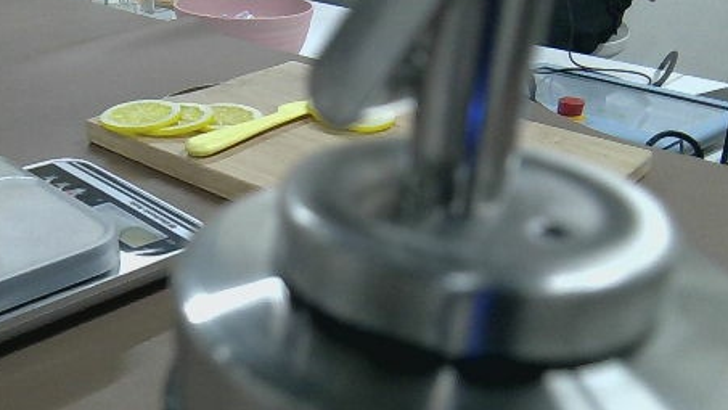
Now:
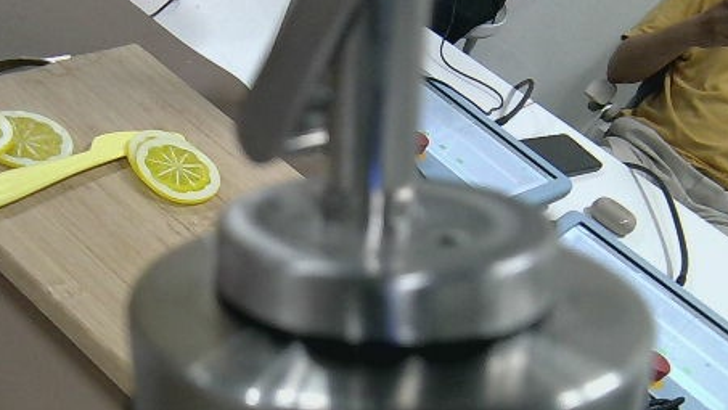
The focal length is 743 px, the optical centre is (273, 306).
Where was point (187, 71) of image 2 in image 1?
hidden
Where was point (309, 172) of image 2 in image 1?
hidden
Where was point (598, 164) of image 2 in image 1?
out of view
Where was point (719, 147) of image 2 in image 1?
out of view
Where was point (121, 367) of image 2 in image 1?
hidden
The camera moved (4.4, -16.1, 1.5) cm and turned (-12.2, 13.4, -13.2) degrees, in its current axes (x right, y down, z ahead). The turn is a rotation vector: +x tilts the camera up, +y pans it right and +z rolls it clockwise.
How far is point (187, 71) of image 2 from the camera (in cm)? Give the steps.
Match in image 1: hidden, so can't triangulate
Estimated depth ≈ 62.5 cm
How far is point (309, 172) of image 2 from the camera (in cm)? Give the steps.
Match in image 1: hidden, so can't triangulate
Estimated depth ≈ 58.6 cm
